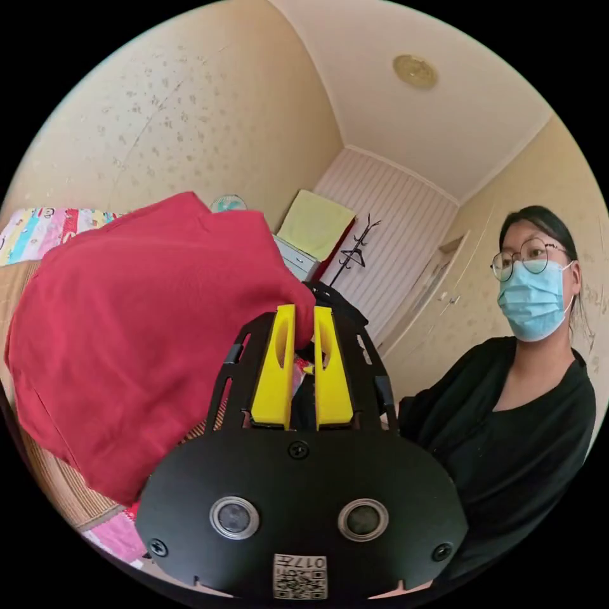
What's the distance from my viewpoint to pixel (x=381, y=160), in feet? Reply in plain English.
Answer:
The camera sees pixel (x=381, y=160) at a depth of 8.2 feet.
Estimate the distance between the camera and pixel (x=417, y=360). Measure in feet. Reply in plain English.
Answer:
As far as I can tell, pixel (x=417, y=360) is 4.5 feet from the camera.
Pixel (x=262, y=151) is less than 10 feet from camera, true? Answer yes or no.
Answer:
Yes
